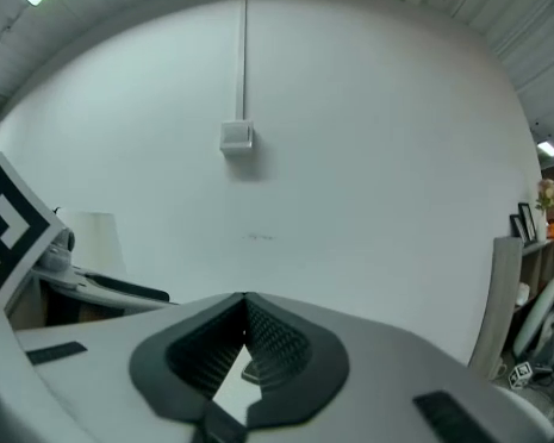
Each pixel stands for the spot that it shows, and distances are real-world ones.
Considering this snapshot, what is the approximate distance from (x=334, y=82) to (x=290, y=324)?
64.6 cm

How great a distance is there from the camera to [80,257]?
24.1 centimetres

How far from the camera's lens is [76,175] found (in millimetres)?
428

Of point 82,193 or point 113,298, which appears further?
point 82,193

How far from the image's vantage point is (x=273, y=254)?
46.1cm

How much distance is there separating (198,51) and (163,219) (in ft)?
2.068

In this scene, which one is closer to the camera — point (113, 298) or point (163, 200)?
point (113, 298)

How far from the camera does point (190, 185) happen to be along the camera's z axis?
1.477ft

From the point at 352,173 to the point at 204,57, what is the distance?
25.10 inches

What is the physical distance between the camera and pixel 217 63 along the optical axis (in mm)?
453

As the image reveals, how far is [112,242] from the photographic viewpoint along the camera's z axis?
0.999 feet

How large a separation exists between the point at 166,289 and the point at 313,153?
0.567m

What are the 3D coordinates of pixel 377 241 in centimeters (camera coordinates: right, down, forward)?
(27.2, 5.6, 47.5)

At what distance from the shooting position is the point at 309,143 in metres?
0.467

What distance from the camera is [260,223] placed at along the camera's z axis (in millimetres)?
460

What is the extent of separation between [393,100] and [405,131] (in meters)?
0.115

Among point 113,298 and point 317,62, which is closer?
point 113,298

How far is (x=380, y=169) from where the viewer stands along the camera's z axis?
18.81 inches

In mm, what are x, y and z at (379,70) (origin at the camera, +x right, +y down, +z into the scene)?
(390, -511, 483)

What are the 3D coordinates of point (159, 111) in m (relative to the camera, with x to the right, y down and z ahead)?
(-0.380, -0.363, 0.444)
